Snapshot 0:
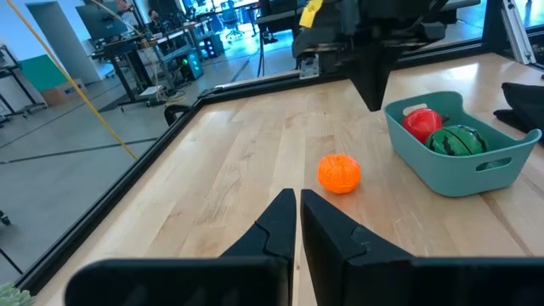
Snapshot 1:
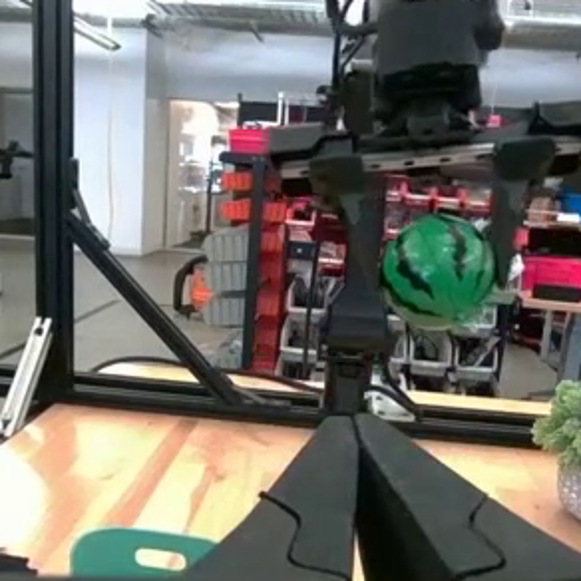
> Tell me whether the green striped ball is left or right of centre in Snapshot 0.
right
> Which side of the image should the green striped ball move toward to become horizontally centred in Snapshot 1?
left
